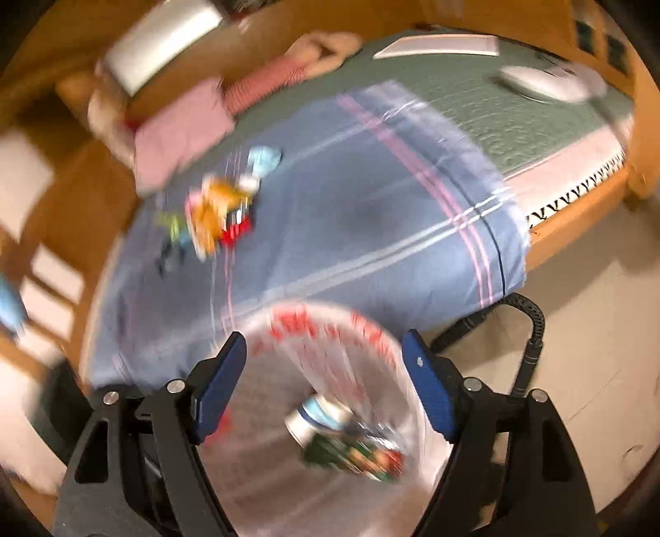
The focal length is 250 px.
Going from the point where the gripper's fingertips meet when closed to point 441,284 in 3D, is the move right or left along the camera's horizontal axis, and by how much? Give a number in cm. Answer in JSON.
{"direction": "right", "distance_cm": 13.0}

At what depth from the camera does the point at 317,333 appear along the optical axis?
0.25 m

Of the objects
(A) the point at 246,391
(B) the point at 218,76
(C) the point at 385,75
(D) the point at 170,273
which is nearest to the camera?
(A) the point at 246,391

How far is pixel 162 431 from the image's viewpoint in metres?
0.05

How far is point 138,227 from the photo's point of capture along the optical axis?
76.2 centimetres

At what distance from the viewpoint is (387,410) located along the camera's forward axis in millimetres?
312

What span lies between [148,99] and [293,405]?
5.715ft

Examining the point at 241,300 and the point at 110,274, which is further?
the point at 110,274

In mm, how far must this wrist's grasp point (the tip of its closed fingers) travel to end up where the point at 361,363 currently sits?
146

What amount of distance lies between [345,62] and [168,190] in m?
0.94

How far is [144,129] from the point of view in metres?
0.88

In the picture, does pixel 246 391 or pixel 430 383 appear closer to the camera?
pixel 430 383

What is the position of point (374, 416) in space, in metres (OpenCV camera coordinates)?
(0.072, 0.221, 0.329)

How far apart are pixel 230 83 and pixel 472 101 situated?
1.35m

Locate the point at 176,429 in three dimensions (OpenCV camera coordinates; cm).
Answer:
(-4.4, 4.7, 5.4)

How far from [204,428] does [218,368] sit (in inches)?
1.01

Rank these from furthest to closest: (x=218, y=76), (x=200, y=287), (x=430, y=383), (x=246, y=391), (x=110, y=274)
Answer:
(x=218, y=76) → (x=110, y=274) → (x=200, y=287) → (x=246, y=391) → (x=430, y=383)

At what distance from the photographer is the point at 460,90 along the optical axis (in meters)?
0.42

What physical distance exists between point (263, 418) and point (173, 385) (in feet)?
1.01

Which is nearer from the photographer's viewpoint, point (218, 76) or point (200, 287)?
point (200, 287)

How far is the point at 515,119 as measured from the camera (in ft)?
1.04

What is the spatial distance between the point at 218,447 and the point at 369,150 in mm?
512

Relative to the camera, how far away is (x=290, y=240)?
1.210 feet

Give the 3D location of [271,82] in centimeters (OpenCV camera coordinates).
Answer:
(-25.1, -84.2, 90.6)

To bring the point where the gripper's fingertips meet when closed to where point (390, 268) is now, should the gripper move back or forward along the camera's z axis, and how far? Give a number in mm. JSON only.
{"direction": "forward", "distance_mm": 158}

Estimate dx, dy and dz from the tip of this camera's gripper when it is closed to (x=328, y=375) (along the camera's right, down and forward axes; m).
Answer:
(0.001, 0.100, 0.175)

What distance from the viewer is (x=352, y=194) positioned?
36.7 centimetres
